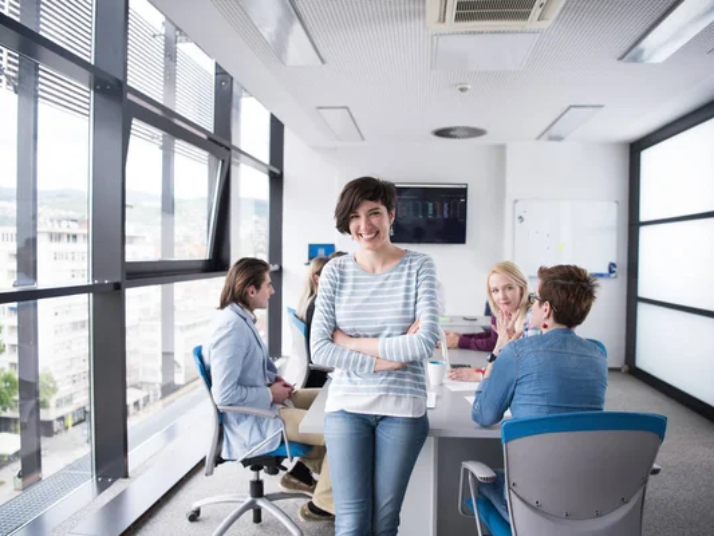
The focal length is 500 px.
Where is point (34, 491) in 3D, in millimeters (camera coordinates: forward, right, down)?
(2523, -1595, 1103)

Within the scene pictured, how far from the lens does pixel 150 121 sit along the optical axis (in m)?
3.01

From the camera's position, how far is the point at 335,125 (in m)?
5.06

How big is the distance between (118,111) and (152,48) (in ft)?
3.06

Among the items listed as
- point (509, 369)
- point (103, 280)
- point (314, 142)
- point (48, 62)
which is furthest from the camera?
point (314, 142)

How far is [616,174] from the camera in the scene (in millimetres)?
5730

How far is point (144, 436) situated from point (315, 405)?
2.07 meters

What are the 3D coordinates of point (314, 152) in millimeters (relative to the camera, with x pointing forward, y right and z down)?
(6192, -524, -1421)

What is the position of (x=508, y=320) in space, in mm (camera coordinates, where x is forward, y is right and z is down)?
(2821, 853, 298)

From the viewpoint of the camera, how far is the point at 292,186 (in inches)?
244

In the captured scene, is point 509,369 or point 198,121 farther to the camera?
point 198,121

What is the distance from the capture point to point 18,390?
7.82 ft

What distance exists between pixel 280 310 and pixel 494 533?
15.7 feet

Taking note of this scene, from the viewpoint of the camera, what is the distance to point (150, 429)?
3644mm

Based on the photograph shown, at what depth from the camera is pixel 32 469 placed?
8.27ft

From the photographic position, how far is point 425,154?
6035 mm

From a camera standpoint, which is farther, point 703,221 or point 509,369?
point 703,221

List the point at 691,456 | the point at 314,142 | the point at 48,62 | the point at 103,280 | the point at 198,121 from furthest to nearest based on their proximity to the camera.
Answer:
1. the point at 314,142
2. the point at 198,121
3. the point at 691,456
4. the point at 103,280
5. the point at 48,62

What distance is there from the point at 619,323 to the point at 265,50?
16.0ft

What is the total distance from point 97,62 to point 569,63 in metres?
2.86

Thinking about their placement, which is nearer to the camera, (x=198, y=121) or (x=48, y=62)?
(x=48, y=62)

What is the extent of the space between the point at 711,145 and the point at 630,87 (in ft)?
3.56

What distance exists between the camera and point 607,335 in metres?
5.79
